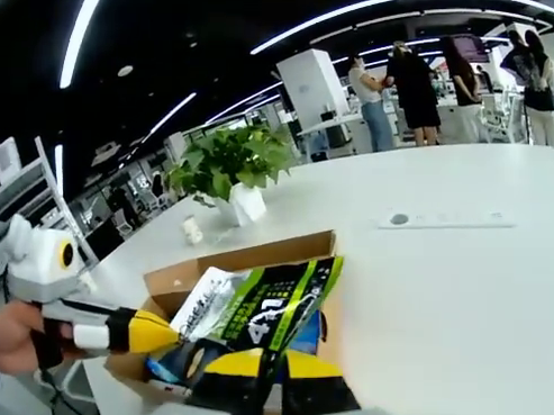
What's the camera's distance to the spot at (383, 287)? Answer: 29.6 cm.
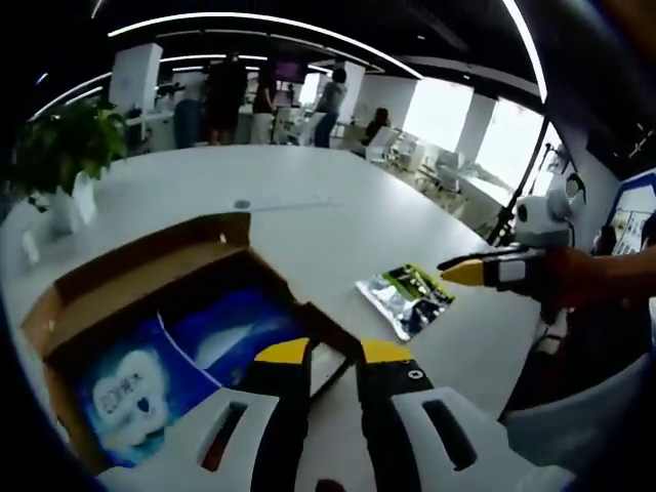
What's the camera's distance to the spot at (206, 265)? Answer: 17.8 cm.
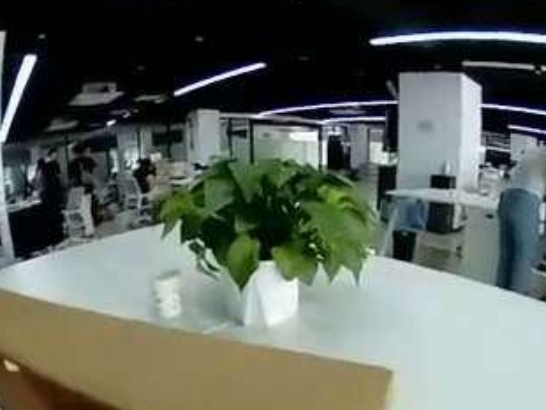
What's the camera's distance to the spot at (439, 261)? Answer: 378.0 cm.
